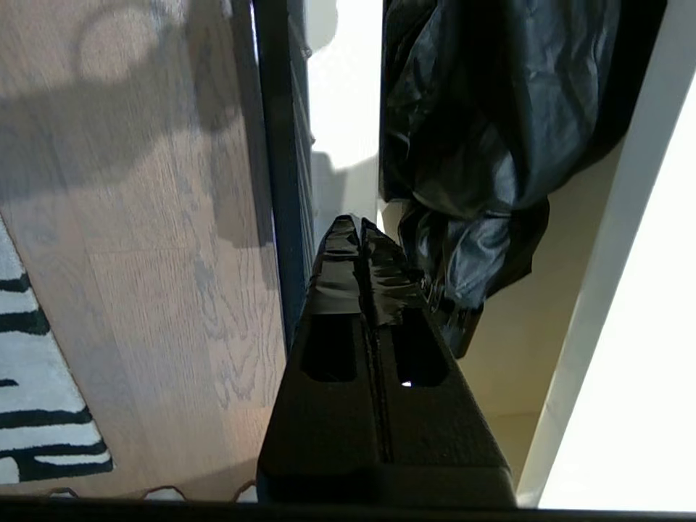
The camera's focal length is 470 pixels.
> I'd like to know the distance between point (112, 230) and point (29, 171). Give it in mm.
It's about 112 millimetres.
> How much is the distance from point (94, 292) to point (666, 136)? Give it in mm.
approx 636 millimetres
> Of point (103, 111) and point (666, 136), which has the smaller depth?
Should be point (666, 136).
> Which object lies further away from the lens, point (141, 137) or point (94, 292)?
Point (94, 292) is farther.
